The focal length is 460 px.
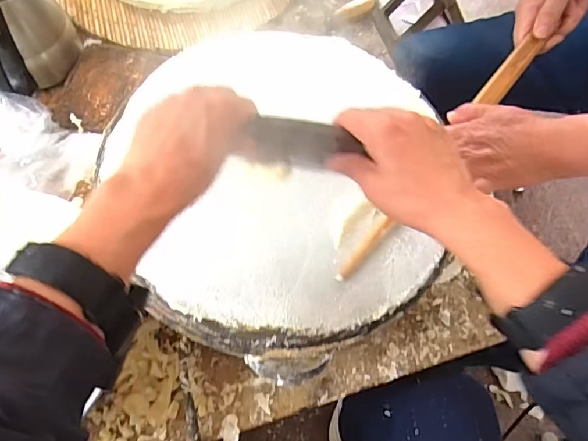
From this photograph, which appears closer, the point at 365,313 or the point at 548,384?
the point at 548,384

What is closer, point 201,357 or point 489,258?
point 489,258

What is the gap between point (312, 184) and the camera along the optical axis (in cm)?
46.3

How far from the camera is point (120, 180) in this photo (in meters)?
0.276

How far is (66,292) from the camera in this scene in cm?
23.3

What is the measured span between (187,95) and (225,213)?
0.158 m

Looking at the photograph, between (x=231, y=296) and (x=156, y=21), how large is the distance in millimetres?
526

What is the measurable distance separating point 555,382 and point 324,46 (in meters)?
0.418

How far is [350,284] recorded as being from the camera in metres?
0.431

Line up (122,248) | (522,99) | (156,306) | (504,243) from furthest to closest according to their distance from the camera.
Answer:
(522,99), (156,306), (504,243), (122,248)

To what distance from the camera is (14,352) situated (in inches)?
8.06

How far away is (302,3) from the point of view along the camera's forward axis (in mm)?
777

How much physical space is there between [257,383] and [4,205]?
374 millimetres

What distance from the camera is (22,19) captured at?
61.2 cm

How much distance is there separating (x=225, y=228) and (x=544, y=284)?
0.271 m

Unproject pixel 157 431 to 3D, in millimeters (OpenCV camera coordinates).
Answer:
(-151, 232, 500)

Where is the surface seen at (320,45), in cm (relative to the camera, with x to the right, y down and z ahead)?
(3.0, -20.5, 54.3)

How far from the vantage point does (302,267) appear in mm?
435

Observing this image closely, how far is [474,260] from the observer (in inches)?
11.68

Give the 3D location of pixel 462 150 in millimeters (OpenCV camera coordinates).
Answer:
(165, -68, 459)

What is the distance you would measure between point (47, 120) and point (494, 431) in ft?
2.242

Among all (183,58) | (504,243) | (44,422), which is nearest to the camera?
(44,422)

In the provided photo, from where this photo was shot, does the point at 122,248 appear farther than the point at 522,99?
No
